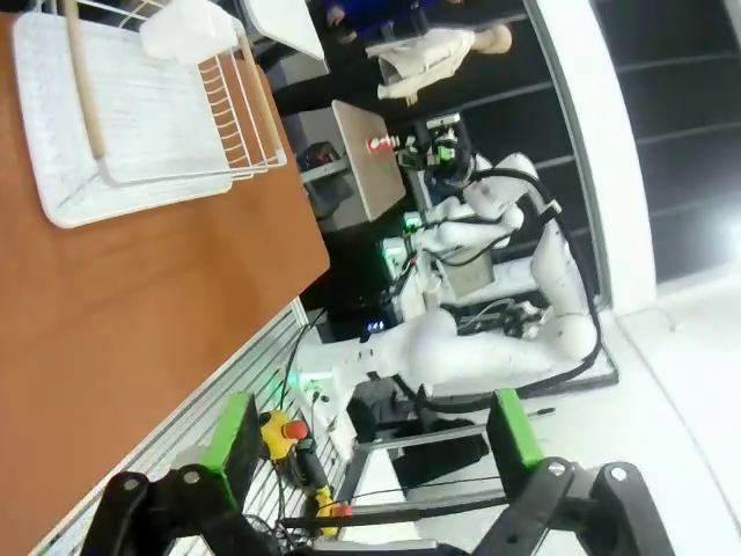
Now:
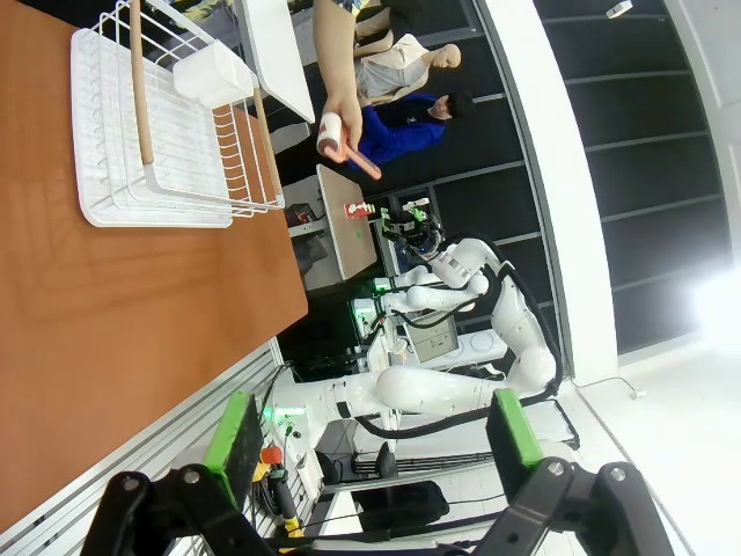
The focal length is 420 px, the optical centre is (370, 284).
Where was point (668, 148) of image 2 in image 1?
[701, 70]
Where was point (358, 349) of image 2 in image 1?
[392, 289]
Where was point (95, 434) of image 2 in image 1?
[92, 456]
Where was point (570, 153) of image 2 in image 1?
[600, 74]
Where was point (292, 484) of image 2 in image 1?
[322, 450]
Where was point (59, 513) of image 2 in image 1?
[71, 535]
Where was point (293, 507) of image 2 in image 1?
[323, 476]
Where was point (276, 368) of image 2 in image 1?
[299, 329]
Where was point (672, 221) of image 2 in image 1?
[708, 146]
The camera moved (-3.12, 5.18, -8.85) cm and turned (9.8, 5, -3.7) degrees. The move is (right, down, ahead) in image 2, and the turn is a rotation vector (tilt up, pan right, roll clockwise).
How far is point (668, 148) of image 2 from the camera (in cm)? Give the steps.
In image 1: (701, 70)
Lens distortion: too large to triangulate
Depth ≈ 323.2 cm
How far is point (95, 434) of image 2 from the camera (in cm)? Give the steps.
In image 1: (92, 456)
Lens distortion: too large to triangulate
Depth ≈ 38.4 cm
